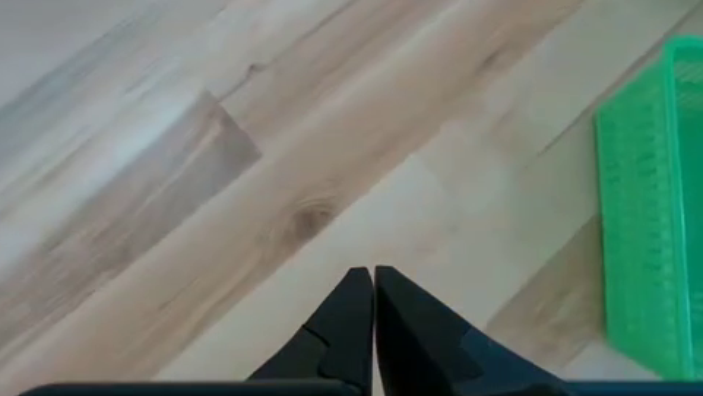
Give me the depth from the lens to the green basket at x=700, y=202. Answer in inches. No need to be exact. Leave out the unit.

10

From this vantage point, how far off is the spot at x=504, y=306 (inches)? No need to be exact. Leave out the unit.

9

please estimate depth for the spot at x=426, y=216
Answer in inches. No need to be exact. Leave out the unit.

9

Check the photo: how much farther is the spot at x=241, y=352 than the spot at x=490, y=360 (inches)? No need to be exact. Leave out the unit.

6

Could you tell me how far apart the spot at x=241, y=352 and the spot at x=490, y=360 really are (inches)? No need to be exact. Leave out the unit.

6

